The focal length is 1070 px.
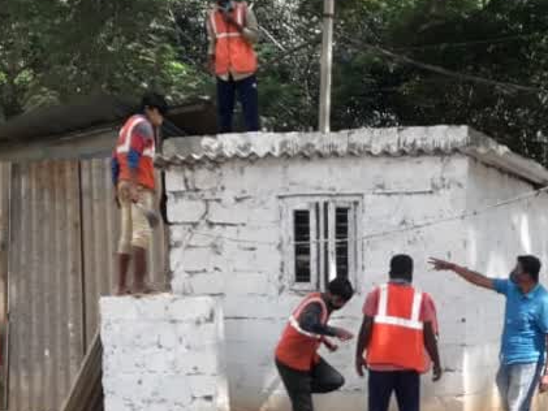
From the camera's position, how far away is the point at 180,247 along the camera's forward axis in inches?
329

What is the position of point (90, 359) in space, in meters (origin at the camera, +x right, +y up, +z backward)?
(-1.46, -1.23, -8.54)

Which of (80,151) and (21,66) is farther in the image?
(21,66)

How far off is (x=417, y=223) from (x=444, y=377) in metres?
1.12

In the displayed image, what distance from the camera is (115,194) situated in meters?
8.53

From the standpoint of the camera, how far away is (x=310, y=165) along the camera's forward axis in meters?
7.99

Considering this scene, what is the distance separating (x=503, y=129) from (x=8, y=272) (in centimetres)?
984

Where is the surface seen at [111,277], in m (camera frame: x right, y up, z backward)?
(-1.41, -0.63, -9.29)

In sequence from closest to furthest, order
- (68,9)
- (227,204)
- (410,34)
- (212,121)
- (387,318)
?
(387,318) → (227,204) → (212,121) → (68,9) → (410,34)

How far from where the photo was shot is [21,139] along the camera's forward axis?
32.8 ft

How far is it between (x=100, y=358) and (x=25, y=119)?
6.93 ft

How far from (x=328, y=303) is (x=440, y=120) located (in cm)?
1020

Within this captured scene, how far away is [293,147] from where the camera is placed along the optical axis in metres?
7.90

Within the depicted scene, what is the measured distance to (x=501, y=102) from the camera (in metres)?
16.8

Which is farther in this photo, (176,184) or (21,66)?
(21,66)

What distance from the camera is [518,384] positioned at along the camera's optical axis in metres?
7.24

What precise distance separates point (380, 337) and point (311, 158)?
1592mm

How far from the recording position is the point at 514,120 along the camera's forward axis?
56.3 feet

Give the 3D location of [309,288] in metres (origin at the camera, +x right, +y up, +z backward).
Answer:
(0.26, -0.62, -8.02)

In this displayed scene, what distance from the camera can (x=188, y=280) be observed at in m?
8.35

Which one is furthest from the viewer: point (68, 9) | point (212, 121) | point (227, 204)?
point (68, 9)

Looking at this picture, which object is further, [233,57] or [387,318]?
[233,57]

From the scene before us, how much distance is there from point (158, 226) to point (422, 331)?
2799 mm
